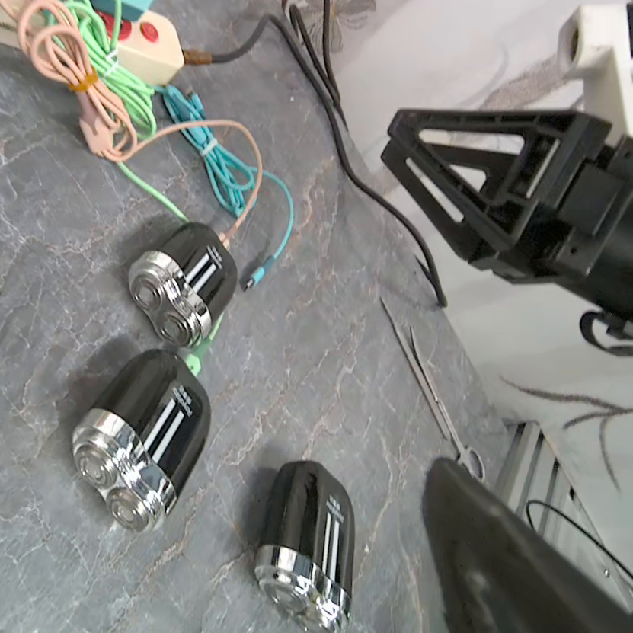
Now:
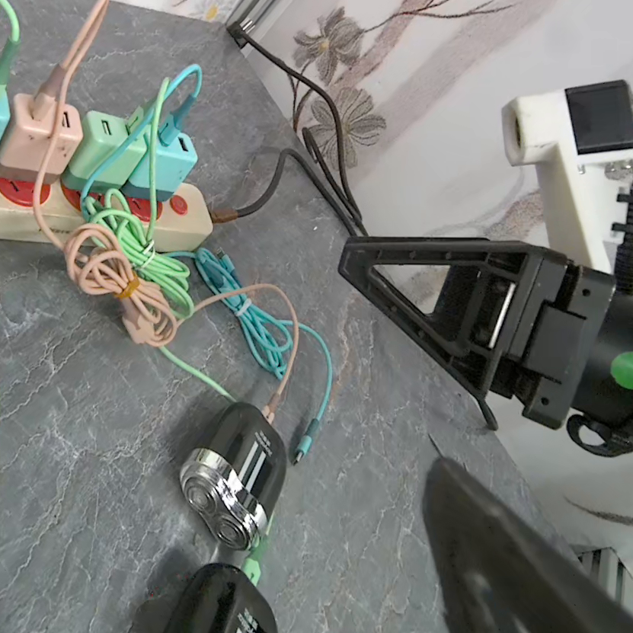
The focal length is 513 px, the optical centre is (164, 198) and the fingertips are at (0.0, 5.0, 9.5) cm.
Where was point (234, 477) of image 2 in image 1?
[183, 279]
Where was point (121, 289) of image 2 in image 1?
[78, 81]
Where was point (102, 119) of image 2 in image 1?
out of view
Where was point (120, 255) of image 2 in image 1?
[77, 39]
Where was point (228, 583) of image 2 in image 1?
[167, 366]
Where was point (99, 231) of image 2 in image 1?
[53, 4]
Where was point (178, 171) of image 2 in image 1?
out of view
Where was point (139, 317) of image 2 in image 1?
[97, 119]
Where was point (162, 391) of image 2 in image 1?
[117, 205]
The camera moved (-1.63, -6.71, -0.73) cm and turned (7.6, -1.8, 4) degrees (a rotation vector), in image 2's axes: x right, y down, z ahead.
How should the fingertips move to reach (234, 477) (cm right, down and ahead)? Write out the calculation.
Same point in image 1: (183, 279)
Lens distortion: small, but non-square pixels can throw off triangulation
Depth by eye ≈ 28.0 cm
Right of the camera ≈ 3.8 cm
Down from the camera ≈ 14.3 cm
Offset = (right, down, depth) - fingertips = (3.8, 14.3, 28.0) - (0.0, 5.0, 9.5) = (3.8, 9.3, 18.5) cm
Between the fingers? no
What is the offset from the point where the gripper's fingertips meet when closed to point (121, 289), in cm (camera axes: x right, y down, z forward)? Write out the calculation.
Same point in image 1: (78, 81)
Lens distortion: small, but non-square pixels can throw off triangulation
Depth by eye ≈ 29.1 cm
Right of the camera ≈ -2.4 cm
Down from the camera ≈ 4.9 cm
Offset = (right, down, depth) - fingertips = (-2.4, 4.9, 29.1) - (0.0, 5.0, 9.5) = (-2.4, -0.1, 19.6) cm
Between the fingers? no
